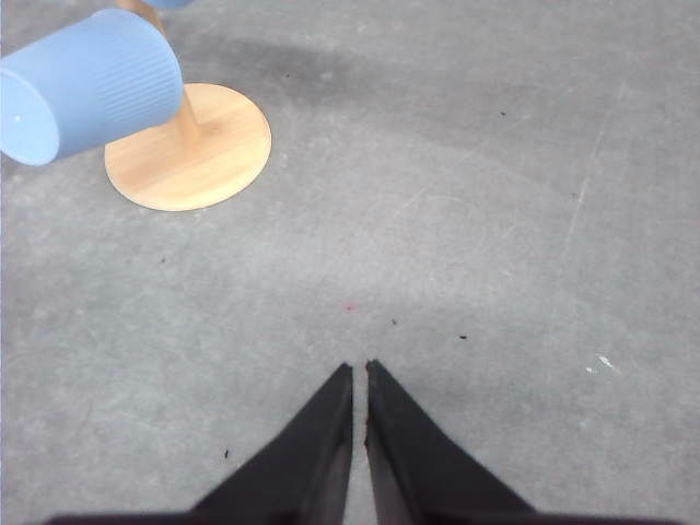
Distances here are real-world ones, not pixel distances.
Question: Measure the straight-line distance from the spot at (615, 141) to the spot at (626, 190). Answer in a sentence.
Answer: As the crow flies, the spot at (615, 141) to the spot at (626, 190) is 60 mm.

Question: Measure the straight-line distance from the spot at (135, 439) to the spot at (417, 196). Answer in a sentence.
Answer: As the crow flies, the spot at (135, 439) to the spot at (417, 196) is 292 mm.

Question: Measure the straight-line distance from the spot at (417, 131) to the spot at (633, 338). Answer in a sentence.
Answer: As the crow flies, the spot at (417, 131) to the spot at (633, 338) is 263 mm.

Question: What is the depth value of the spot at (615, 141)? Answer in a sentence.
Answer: The spot at (615, 141) has a depth from the camera of 479 mm.

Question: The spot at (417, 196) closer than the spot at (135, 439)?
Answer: no

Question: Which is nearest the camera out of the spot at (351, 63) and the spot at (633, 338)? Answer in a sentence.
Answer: When the spot at (351, 63) and the spot at (633, 338) are compared by distance to the camera, the closer is the spot at (633, 338).

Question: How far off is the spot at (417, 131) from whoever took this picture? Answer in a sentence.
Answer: From the lens, the spot at (417, 131) is about 485 mm away.

